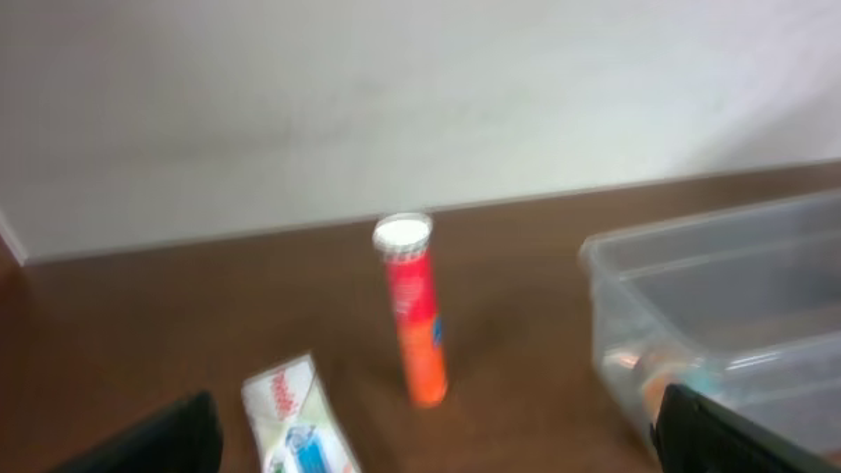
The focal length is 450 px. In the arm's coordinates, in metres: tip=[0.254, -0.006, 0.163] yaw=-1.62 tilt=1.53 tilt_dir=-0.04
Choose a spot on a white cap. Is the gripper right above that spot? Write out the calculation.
White cap: pixel (403, 231)
Where the gripper would land: below the picture
Gap right in the picture ≈ -0.028 m
Gap up in the picture ≈ 0.177 m
Picture right, in the arm's axes = (cos(yaw), sin(yaw)) = (cos(-1.62), sin(-1.62)) = (-0.049, -0.999)
Picture up, in the arm's axes = (-sin(yaw), cos(yaw)) = (0.999, -0.049)
Move = gap right × picture right + gap up × picture up = -0.028 × (-0.049, -0.999) + 0.177 × (0.999, -0.049) = (0.178, 0.019) m
Target = tip + move = (0.254, -0.006) + (0.178, 0.019) = (0.432, 0.013) m
Length of the move = √(0.178² + 0.019²) = 0.179 m
Lined up (within 0.02 m)? 0.179 ≥ 0.02, so no
